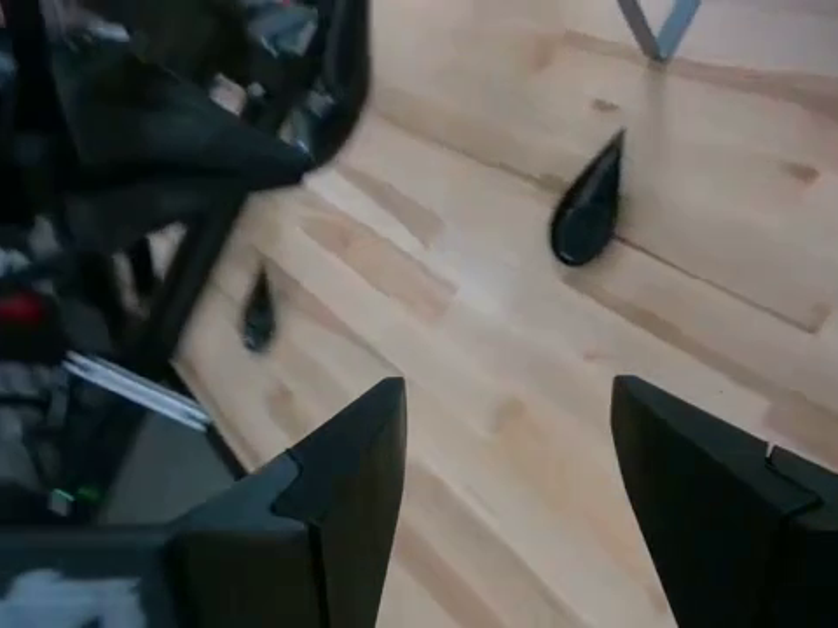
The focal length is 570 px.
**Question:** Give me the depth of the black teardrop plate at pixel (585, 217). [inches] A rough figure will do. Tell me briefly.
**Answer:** Roughly 16 inches from the viewpoint.

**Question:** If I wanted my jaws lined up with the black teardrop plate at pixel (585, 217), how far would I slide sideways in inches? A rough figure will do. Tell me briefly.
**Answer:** Roughly 3 inches right for the black teardrop plate at pixel (585, 217).

